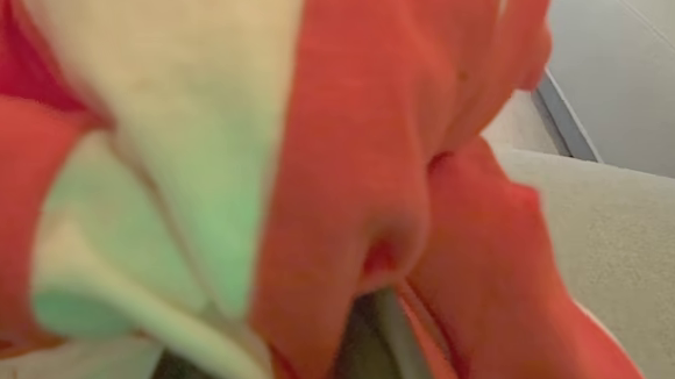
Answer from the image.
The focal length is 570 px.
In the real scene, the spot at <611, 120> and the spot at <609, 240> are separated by 67.9 cm, point to point.
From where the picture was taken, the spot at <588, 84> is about 111.6 cm away.
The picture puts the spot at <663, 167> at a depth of 84.9 cm.
